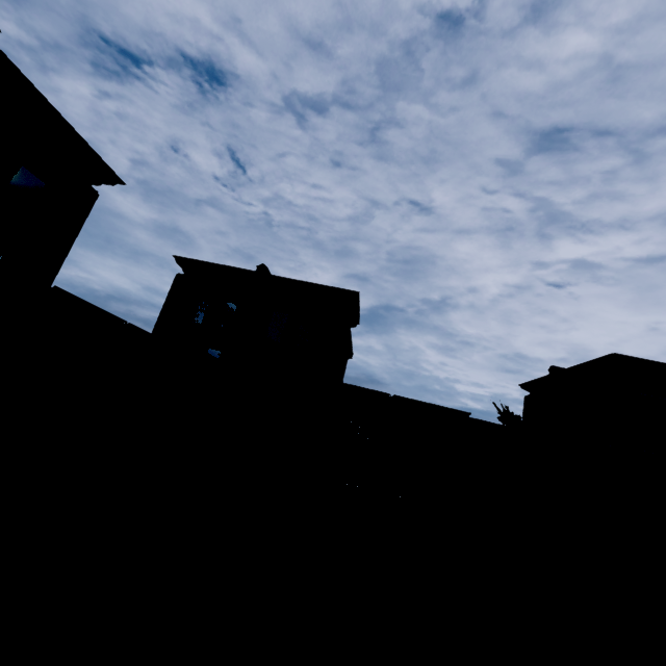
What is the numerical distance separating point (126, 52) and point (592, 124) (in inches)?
4279

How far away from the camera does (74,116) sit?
78438 mm

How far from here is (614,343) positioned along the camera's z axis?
254 ft

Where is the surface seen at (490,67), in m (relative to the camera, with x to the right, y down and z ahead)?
(37.22, -62.78, 78.62)

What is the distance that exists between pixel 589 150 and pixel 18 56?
128979mm

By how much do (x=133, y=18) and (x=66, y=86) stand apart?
72.3ft

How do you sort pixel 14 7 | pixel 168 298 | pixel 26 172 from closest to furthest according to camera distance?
pixel 26 172
pixel 168 298
pixel 14 7

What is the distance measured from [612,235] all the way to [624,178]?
12.5 m

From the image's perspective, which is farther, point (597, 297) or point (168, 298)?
point (597, 297)

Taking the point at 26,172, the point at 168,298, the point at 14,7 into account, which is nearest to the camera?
the point at 26,172

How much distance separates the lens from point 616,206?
251 ft

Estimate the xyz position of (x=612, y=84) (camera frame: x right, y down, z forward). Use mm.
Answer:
(61042, -54221, 72750)

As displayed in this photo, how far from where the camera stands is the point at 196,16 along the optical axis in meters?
78.2

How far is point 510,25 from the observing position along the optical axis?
247 ft

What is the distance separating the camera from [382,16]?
7906 centimetres

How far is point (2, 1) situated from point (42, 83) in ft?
46.5

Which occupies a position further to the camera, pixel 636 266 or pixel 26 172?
pixel 636 266

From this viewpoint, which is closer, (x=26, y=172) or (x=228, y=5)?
(x=26, y=172)

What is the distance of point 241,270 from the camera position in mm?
20031

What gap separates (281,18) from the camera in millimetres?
79750

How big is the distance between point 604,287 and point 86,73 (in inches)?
5141

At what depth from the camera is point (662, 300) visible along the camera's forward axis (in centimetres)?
7369

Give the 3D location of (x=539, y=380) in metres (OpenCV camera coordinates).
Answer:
(16.23, 3.72, 26.17)
